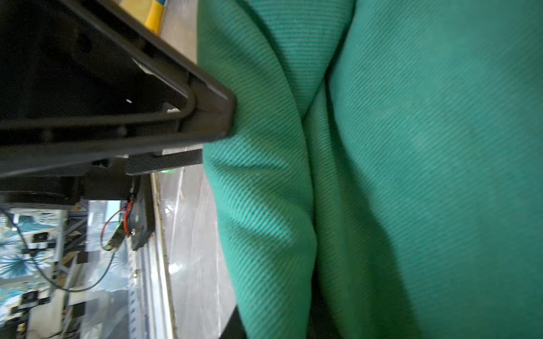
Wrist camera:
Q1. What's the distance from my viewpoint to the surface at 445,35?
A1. ~2.4 in

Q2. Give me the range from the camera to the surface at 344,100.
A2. ~3.2 in

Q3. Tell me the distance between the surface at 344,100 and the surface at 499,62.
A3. ~1.7 in

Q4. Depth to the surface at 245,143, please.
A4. ~2.8 in

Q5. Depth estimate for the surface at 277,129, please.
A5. ~2.9 in

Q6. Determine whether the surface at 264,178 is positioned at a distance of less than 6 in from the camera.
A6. Yes

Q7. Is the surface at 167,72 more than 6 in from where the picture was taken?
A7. No

